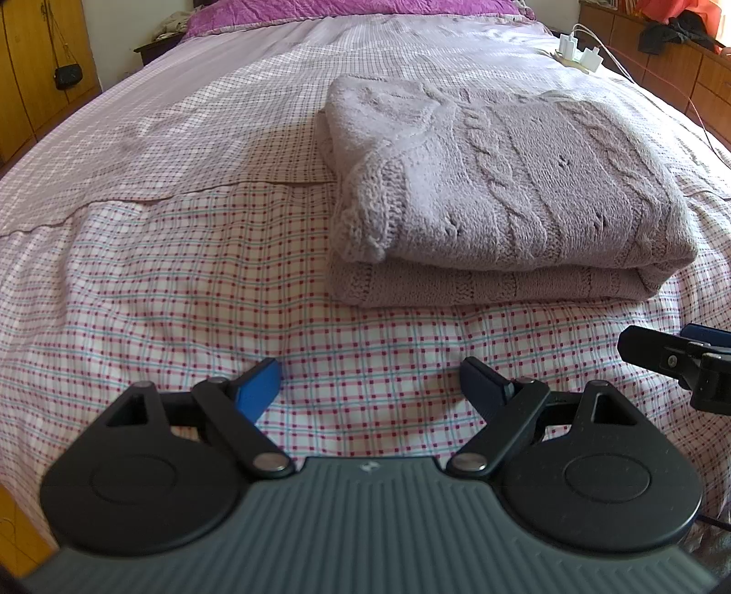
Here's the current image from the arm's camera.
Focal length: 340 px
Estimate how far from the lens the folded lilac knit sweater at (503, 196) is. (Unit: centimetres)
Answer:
Roughly 13.3 cm from the viewpoint.
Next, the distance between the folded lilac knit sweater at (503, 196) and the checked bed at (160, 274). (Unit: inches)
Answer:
Looks like 6.9 in.
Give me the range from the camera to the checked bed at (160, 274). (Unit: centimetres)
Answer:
Roughly 16.1 cm.
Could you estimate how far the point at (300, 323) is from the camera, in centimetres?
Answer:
15.1 cm, roughly.
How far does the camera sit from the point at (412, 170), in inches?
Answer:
About 4.9 in.
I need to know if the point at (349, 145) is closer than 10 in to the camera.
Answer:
yes
